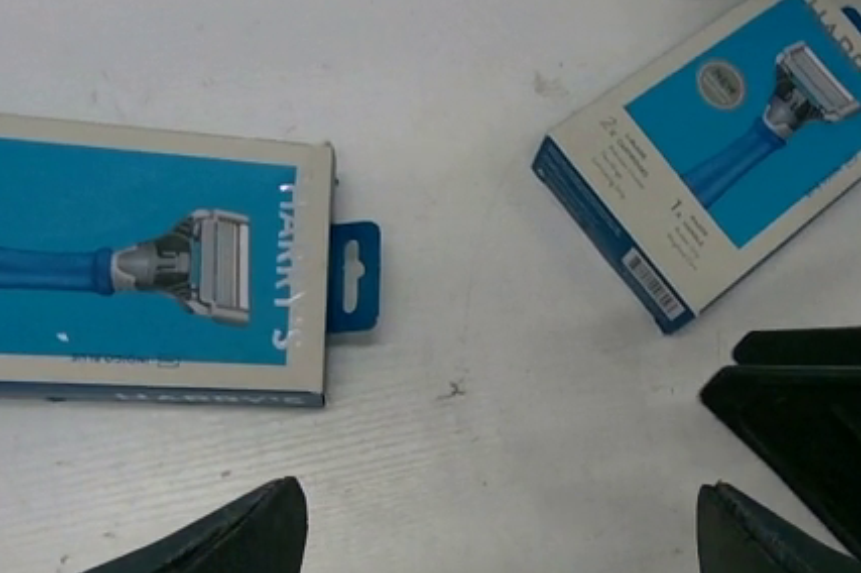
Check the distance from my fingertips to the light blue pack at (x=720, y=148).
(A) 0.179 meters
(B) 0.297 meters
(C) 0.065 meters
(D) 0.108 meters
B
